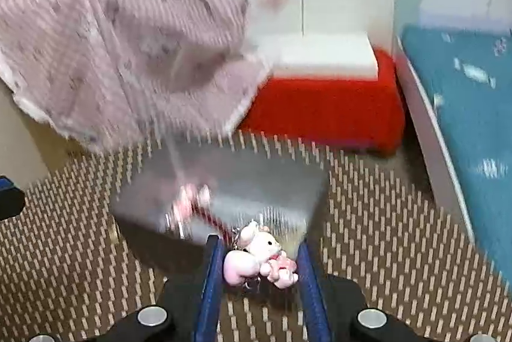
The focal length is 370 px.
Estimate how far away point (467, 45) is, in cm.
121.6
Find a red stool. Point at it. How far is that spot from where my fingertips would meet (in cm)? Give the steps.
Where the fingertips would meet: at (262, 258), depth ~ 12.9 cm
Red stool: at (338, 113), depth ~ 129.2 cm
Ahead = object depth - fingertip depth = 129.2 - 12.9 = 116.3 cm
Right of the fingertips ~ 27.9 cm
Down from the fingertips ~ -18.9 cm
Straight-line distance = sqrt(ahead**2 + right**2 + down**2) = sqrt(116.3**2 + 27.9**2 + (-18.9)**2) = 121.1 cm
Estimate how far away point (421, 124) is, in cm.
105.4
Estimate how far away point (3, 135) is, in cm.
94.3
